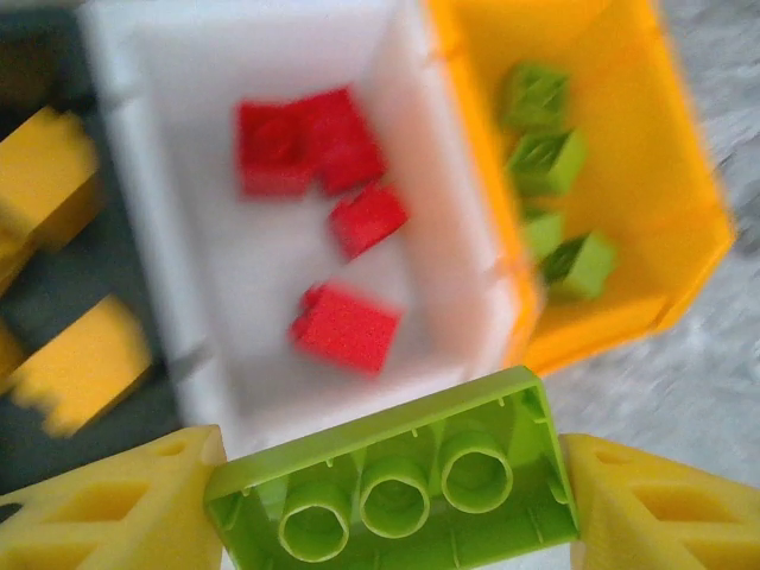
Between the white bin and the long three-stud green brick at (447, 480), the one lying at greater depth is the white bin.
The 3D distance between the small green brick at (544, 165) and the long three-stud green brick at (447, 480) comes to 20.5 cm.
The depth of the small green brick at (544, 165) is 25.0 cm.
